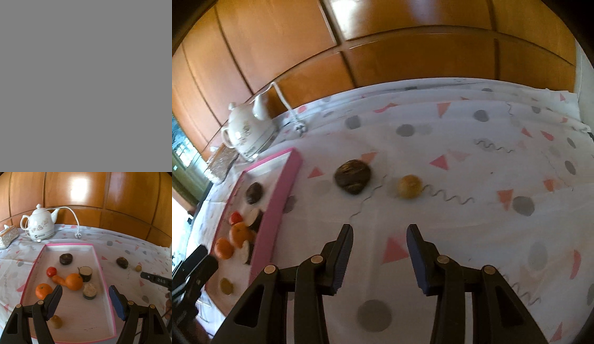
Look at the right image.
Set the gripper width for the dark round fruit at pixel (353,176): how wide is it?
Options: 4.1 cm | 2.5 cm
4.1 cm
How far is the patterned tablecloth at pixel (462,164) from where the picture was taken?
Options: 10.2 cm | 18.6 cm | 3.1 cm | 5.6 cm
18.6 cm
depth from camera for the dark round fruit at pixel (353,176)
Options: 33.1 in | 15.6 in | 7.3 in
7.3 in
